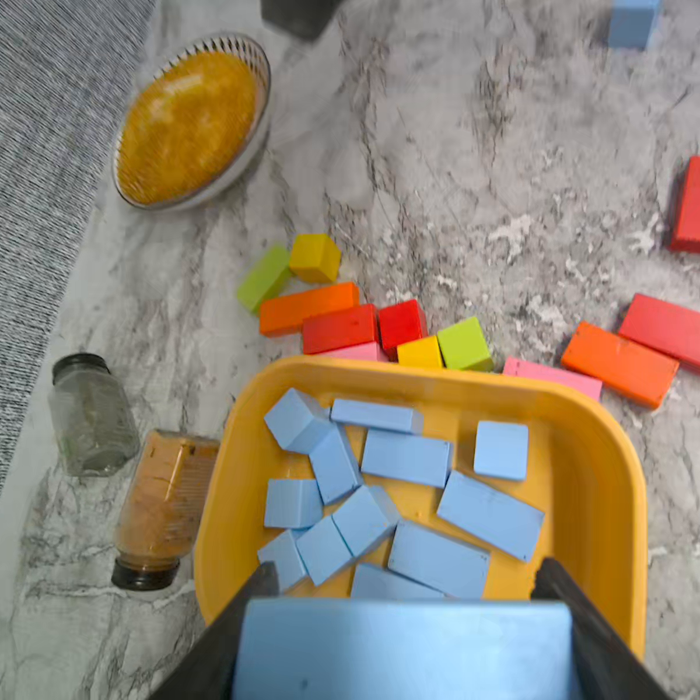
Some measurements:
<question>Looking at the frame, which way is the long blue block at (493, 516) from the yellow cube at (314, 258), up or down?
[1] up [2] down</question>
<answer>2</answer>
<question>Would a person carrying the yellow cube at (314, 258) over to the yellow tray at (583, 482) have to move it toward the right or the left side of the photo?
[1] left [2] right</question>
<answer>2</answer>
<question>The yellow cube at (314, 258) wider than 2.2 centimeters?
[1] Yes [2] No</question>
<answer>1</answer>
